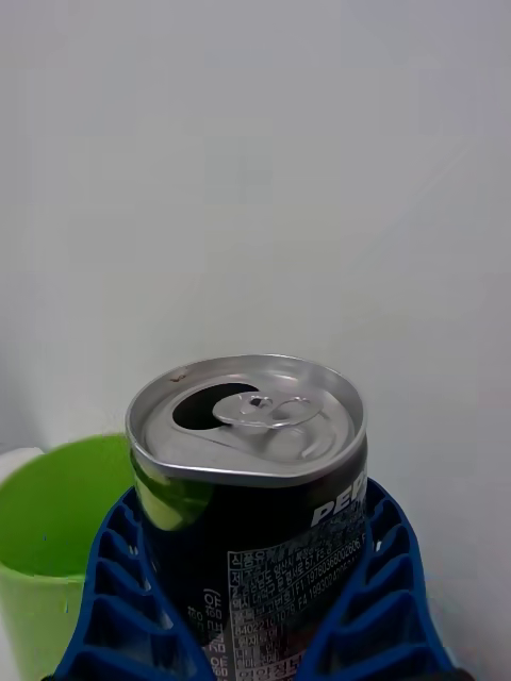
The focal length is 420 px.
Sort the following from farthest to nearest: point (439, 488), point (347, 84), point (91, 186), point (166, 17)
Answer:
point (91, 186) > point (166, 17) > point (439, 488) > point (347, 84)

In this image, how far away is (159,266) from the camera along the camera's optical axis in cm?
35.0

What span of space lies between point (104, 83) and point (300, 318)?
271 mm

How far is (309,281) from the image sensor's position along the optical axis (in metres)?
0.247

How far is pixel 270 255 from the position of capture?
0.262 metres

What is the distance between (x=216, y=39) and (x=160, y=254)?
0.509 ft

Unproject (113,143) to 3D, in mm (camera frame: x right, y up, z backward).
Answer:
(-119, 174, -360)

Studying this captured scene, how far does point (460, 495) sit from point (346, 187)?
178 millimetres

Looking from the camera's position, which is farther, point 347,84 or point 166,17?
point 166,17

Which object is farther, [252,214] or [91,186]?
[91,186]

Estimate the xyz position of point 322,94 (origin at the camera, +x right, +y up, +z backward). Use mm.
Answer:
(37, 129, -214)

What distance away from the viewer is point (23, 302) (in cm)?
63.0

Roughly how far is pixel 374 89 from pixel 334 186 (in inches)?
1.84

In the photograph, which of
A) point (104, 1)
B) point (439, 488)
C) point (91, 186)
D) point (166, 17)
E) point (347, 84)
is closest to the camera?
point (347, 84)

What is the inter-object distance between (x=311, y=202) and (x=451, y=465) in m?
0.163

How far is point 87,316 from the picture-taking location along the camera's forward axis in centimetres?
47.6

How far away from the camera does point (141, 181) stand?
342 mm

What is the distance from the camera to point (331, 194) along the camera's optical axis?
223 mm

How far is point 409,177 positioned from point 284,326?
0.372ft

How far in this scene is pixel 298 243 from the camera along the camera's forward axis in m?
0.246

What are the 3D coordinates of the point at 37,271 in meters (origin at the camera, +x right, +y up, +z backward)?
(-0.287, 0.097, -0.560)

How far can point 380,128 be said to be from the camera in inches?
7.80

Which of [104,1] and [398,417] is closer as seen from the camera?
[398,417]
